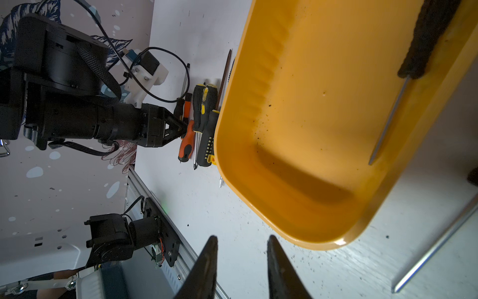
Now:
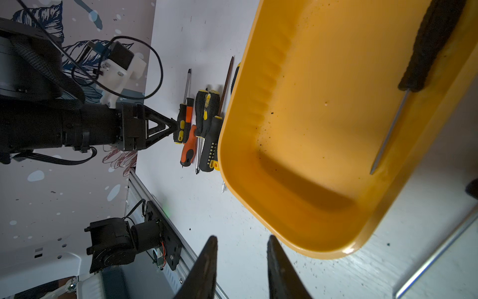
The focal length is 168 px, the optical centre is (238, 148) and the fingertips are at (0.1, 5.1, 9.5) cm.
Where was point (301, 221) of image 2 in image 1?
[298, 214]
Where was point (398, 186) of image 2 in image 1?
[395, 175]
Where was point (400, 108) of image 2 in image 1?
[399, 95]
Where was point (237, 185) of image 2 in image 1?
[234, 179]
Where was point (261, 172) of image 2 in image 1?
[259, 165]
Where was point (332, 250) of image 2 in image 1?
[328, 240]
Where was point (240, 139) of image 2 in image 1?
[236, 132]
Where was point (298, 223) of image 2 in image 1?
[295, 216]
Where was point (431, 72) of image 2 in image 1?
[431, 58]
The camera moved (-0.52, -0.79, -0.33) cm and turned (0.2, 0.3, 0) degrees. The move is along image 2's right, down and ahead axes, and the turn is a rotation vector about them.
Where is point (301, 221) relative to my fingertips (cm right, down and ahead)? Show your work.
Match in image 1: (298, 214)
Lens distortion: small
Corrected for the turn = (298, 214) rotated by (-0.2, -0.3, 0) degrees = (297, 215)
Shift in y = 215 - 221 = -6 px, too small to triangulate
Depth ≈ 16.8 cm
Right of the camera ≈ 6.3 cm
Down from the camera ≈ 6.9 cm
Offset = (right, down, depth) - fingertips = (6.3, 6.9, 16.8) - (0.1, 5.1, 9.5) = (6.2, 1.8, 7.3) cm
Between the fingers? no
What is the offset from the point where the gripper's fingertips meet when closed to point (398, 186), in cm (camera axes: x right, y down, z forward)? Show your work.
Match in image 1: (395, 175)
Lens distortion: small
Corrected for the turn = (395, 175) rotated by (-0.2, -0.3, 0) degrees = (393, 175)
Shift in y = 175 - 186 = -11 px
Pixels from centre = 175 - 148 = 27 px
Depth = (focal length × move down - pixels from centre × move ahead) / shift = (168 × (-0.79) - 27 × (-0.33)) / (-11) = (-132.72 - (-8.91)) / (-11) = -123.81 / (-11) = 11.3 cm
Right of the camera ≈ 10.8 cm
Down from the camera ≈ 2.4 cm
Offset = (right, down, depth) - fingertips = (10.8, 2.4, 11.3) - (0.1, 5.1, 9.5) = (10.7, -2.7, 1.8) cm
Between the fingers? no
